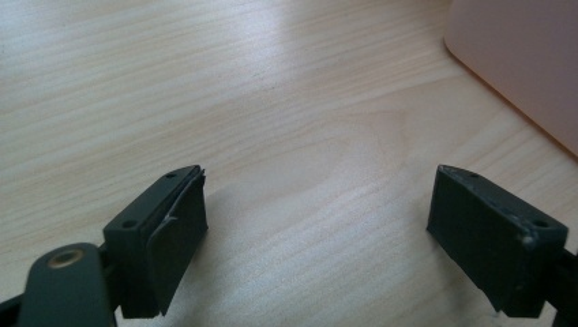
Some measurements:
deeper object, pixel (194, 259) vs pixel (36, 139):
Pixel (36, 139)
